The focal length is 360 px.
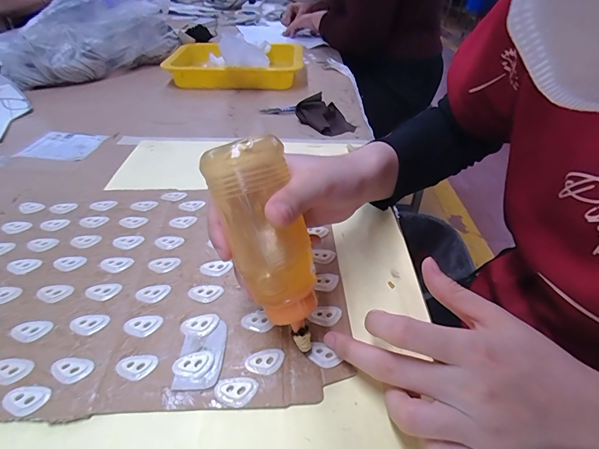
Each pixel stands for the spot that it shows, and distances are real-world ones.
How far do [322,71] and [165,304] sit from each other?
2.032 feet

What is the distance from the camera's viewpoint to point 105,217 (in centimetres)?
35.1

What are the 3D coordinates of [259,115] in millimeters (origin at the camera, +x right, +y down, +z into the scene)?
(-61, -168, 557)

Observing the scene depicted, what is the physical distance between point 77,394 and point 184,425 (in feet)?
0.231

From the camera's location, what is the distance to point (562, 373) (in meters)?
0.201

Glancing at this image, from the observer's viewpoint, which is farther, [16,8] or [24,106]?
[16,8]

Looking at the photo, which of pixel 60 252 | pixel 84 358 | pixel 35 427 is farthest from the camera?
pixel 60 252

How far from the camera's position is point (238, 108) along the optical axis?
1.889ft

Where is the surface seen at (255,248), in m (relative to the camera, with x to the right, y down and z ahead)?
(-0.025, 0.014, 0.208)

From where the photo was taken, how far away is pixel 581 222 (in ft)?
0.799

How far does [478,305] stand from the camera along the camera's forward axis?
23.0 cm

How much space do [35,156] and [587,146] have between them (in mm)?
554

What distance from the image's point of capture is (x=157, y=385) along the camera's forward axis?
22.8 centimetres

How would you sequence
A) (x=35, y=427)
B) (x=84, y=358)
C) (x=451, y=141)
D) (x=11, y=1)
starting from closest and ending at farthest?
1. (x=35, y=427)
2. (x=84, y=358)
3. (x=451, y=141)
4. (x=11, y=1)

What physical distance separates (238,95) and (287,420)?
0.528m

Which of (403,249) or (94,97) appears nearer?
(403,249)

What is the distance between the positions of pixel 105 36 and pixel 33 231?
1.610ft

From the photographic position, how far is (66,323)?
25.9cm

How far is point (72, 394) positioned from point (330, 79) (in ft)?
2.164

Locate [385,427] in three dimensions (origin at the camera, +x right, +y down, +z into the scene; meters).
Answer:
(0.051, 0.120, 0.215)

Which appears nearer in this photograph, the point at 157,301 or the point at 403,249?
the point at 157,301

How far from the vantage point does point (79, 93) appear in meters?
0.633
